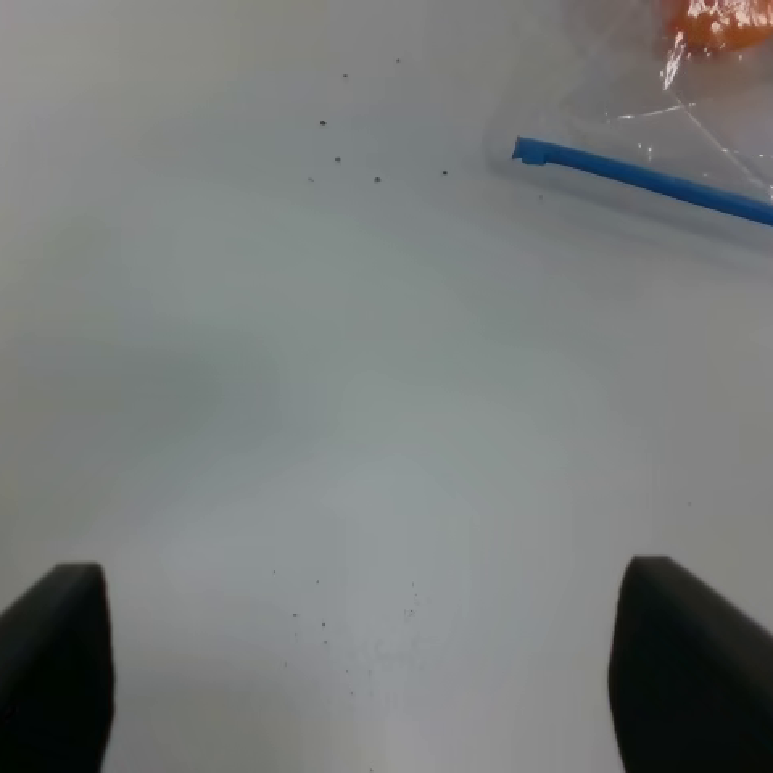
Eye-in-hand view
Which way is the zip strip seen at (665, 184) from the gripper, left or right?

right

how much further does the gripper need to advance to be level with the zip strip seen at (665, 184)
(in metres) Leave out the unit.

0.364

